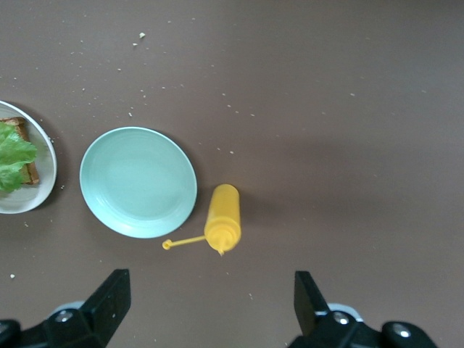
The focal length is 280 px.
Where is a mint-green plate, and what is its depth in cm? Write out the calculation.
Pixel: (139, 180)
Endpoints: (84, 155), (191, 209)
Size in pixels = sqrt((191 - 84)**2 + (209 - 155)**2) = 120 px
Physical size ~ 19.7 cm
Distance from the camera = focal length * physical size / size in pixels = 280 * 19.7 / 120 = 46.0 cm
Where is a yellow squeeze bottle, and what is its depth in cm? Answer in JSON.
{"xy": [222, 230], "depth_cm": 36.7}
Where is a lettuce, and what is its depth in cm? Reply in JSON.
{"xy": [18, 152], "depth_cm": 44.8}
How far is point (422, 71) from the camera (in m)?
0.436
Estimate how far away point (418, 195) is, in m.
0.497
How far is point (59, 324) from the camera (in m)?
0.100
